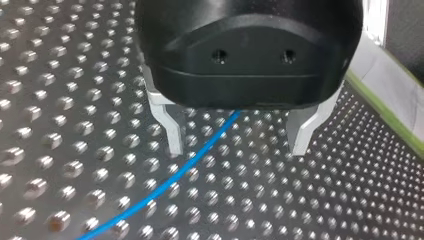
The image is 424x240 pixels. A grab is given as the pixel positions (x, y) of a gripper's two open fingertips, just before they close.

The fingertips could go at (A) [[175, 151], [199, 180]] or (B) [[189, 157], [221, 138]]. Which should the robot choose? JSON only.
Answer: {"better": "A", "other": "too_narrow"}

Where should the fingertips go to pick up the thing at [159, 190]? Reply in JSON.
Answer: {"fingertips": [[177, 148], [205, 176]]}

